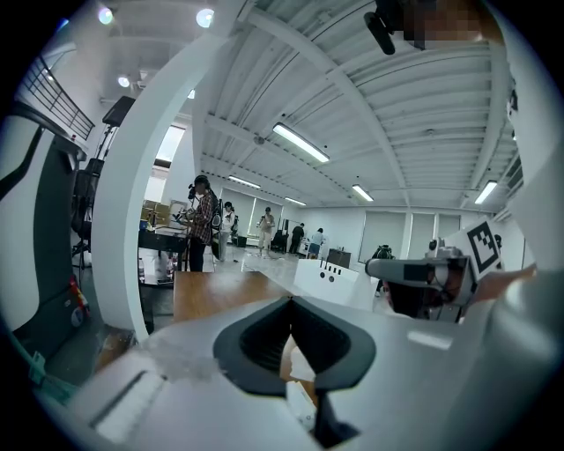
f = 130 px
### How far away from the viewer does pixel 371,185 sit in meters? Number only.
3.22

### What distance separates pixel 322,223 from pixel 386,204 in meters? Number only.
2.41

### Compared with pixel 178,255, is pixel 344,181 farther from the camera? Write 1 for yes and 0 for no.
1

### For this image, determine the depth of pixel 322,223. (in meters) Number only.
5.18

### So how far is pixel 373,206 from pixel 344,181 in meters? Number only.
1.73

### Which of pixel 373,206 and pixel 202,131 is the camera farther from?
pixel 373,206

